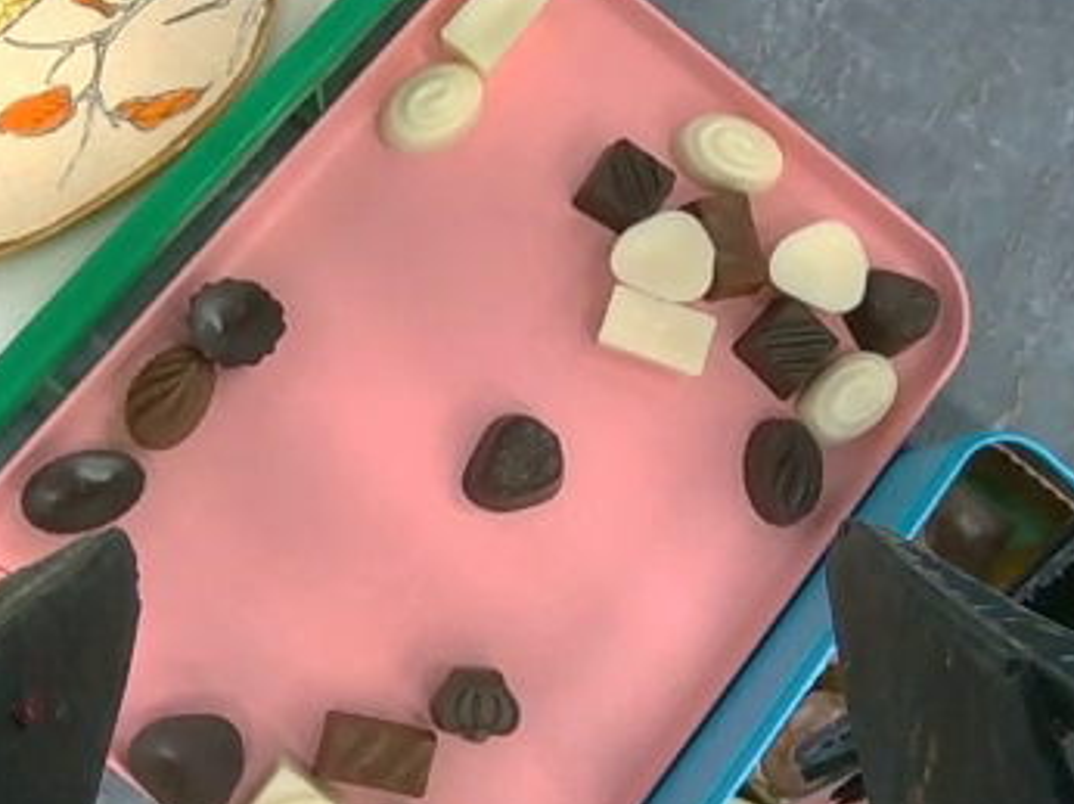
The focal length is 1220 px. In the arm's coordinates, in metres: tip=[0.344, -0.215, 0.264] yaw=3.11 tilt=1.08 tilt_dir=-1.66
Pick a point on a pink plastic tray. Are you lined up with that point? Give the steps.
Pink plastic tray: at (324, 572)
Where the gripper would land if lowered vertically: (407, 612)
Gap right in the picture ≈ -0.026 m
Gap up in the picture ≈ 0.012 m
Picture right, in the arm's axes = (cos(yaw), sin(yaw)) = (cos(3.11), sin(3.11)) = (-1.000, 0.032)
Picture up, in the arm's axes = (-sin(yaw), cos(yaw)) = (-0.032, -1.000)
Move = gap right * picture right + gap up * picture up = -0.026 * (-1.000, 0.032) + 0.012 * (-0.032, -1.000) = (0.026, -0.013) m
Target = tip + move = (0.344, -0.215) + (0.026, -0.013) = (0.370, -0.228) m
Distance to move = sqrt(0.026^2 + (-0.013)^2) = 0.029 m
Lined up (within 0.02 m)? 0.029 >= 0.02, so no
